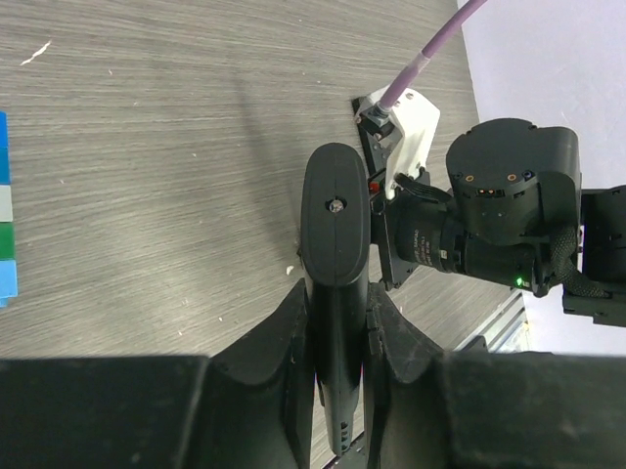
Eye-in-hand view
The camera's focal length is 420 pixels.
How far is pixel (85, 267) from where the picture was taken?
10.9 inches.

Which object lies further away from the lens, pixel (219, 63) or pixel (22, 175)?
Pixel (219, 63).

quick check: pixel (29, 248) or pixel (622, 170) closer to cam?
Pixel (29, 248).

distance pixel (85, 267) and pixel (523, 314)
30.2 inches.

Relative to the camera, is pixel (523, 314) nearer than pixel (214, 132)?
No.

Give the 3D distance separating pixel (214, 132) and pixel (29, 248).
6.3 inches.

